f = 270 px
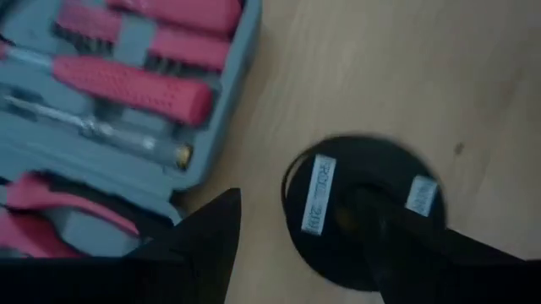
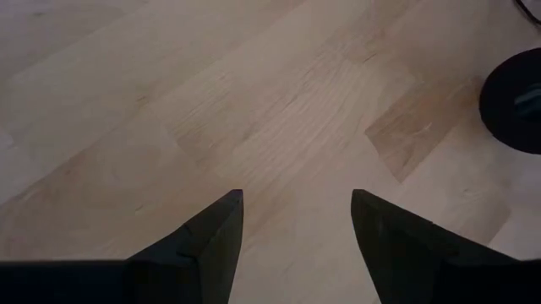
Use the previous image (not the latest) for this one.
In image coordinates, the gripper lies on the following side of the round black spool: left.
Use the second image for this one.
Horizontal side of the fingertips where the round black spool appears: right
